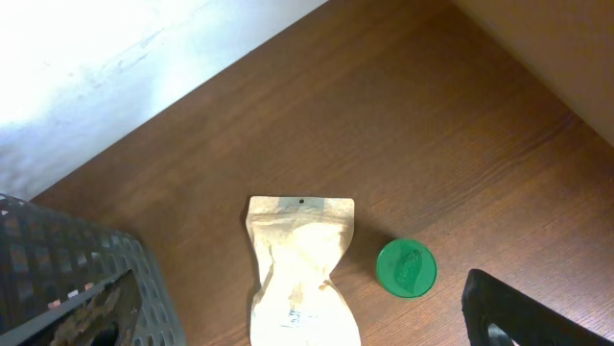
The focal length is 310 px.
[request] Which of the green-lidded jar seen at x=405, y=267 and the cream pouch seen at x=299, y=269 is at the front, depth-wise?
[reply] the green-lidded jar
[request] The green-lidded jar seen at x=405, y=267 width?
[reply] around 2.6 in
